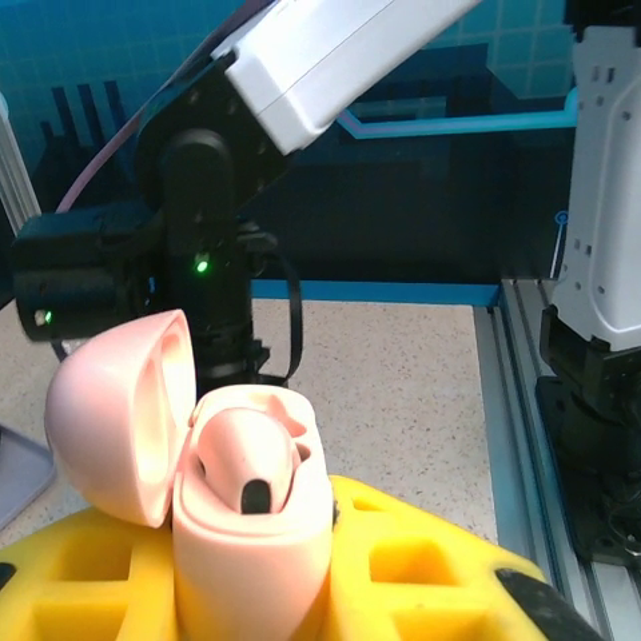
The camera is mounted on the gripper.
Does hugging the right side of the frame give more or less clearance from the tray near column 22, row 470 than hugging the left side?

more

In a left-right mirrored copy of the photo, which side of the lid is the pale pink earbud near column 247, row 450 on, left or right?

left

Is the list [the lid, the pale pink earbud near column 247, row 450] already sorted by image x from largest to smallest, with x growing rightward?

no

